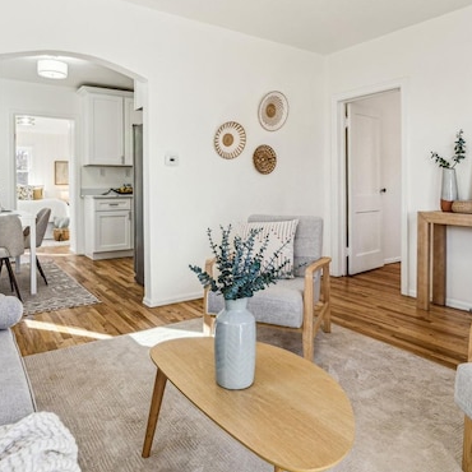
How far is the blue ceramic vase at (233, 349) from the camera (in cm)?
135.2
